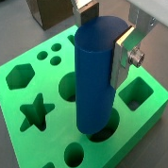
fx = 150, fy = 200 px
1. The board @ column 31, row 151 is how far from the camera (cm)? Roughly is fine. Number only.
20
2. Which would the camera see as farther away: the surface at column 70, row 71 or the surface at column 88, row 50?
surface at column 70, row 71
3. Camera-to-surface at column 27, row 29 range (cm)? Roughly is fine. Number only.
45
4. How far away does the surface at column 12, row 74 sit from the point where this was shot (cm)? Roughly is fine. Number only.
29
